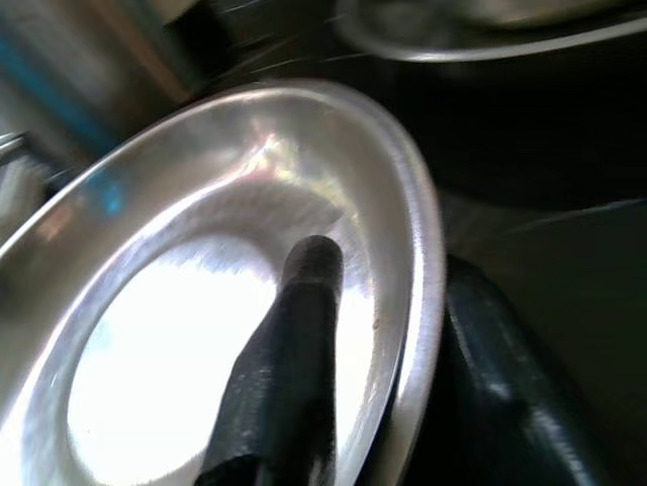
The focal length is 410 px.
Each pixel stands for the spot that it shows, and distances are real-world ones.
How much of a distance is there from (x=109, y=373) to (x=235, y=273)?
0.063m

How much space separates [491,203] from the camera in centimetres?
12.2

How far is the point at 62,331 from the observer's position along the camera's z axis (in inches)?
6.85

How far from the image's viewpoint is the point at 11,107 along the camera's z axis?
0.752 feet

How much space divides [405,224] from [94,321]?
150 mm

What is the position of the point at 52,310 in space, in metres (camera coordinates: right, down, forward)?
(-0.120, 0.033, 0.177)

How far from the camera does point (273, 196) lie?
15.9 cm

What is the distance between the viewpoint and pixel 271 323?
6.8 centimetres

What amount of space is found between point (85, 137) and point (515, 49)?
243mm

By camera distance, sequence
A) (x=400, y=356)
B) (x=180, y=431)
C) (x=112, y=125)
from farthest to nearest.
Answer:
1. (x=112, y=125)
2. (x=180, y=431)
3. (x=400, y=356)

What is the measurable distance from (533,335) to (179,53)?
0.268 metres

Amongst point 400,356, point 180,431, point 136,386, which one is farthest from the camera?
point 136,386

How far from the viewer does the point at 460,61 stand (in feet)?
0.352

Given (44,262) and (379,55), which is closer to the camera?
(379,55)

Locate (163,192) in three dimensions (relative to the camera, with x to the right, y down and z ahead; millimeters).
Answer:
(-77, -21, 193)

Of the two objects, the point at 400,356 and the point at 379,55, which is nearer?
the point at 400,356

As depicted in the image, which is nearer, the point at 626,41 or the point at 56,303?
the point at 626,41

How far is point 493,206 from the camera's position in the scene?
121 mm

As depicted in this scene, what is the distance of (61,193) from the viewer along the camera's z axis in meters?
0.190

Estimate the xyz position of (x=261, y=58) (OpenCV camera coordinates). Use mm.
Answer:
(-44, -125, 283)

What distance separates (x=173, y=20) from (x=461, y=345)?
0.281 metres

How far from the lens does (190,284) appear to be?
16.1 centimetres

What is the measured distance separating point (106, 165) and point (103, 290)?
59mm
